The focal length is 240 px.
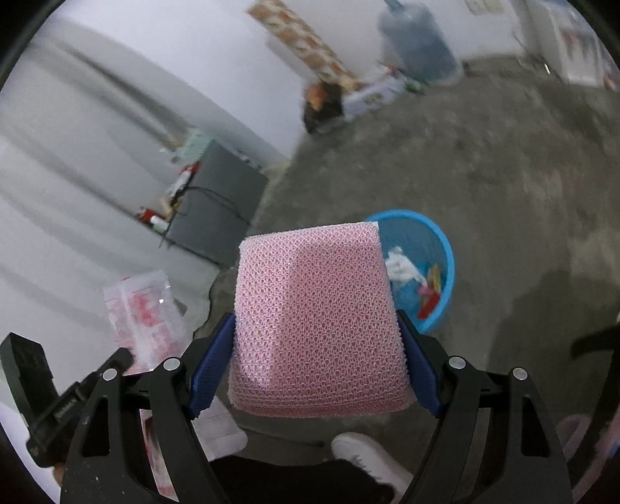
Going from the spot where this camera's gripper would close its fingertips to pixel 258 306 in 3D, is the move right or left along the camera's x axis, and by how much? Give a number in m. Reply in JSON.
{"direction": "left", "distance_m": 0.027}

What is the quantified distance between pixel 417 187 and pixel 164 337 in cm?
71.8

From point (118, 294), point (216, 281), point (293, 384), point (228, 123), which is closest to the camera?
point (293, 384)

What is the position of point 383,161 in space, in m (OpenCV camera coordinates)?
(0.240, -0.343, 0.800)

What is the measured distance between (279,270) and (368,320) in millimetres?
49

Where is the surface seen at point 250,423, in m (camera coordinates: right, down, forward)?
(-0.241, 0.612, 0.711)

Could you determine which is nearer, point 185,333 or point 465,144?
point 185,333

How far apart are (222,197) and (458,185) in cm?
103.1

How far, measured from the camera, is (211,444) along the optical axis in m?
0.201

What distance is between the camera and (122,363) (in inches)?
5.81

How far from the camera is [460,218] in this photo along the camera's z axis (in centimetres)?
54.1

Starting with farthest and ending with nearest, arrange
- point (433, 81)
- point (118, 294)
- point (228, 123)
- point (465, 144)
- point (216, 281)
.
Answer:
point (216, 281) > point (228, 123) > point (433, 81) > point (465, 144) > point (118, 294)

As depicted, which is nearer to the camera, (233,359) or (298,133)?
(233,359)

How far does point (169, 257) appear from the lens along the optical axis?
1077 mm

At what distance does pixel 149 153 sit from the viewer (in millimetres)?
1037

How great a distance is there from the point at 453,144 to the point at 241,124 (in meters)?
0.967

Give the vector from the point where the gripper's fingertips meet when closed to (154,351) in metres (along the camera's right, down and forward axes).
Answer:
(-0.150, 0.050, 0.044)

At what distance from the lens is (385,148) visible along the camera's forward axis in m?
0.816

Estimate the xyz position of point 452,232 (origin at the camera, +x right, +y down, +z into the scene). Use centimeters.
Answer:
(34.7, -6.3, 54.6)

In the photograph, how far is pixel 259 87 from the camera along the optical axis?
1051mm

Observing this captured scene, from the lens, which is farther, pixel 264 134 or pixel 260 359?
pixel 264 134

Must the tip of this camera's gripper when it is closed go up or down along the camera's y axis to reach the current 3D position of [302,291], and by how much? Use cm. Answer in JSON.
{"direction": "up", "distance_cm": 2.1}

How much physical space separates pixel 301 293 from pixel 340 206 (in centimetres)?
77.8

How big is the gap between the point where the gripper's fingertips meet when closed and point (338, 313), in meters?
0.033

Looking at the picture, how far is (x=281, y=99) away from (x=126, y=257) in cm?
118.3

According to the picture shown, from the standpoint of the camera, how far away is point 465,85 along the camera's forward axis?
651mm

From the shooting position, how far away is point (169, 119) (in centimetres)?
104.3
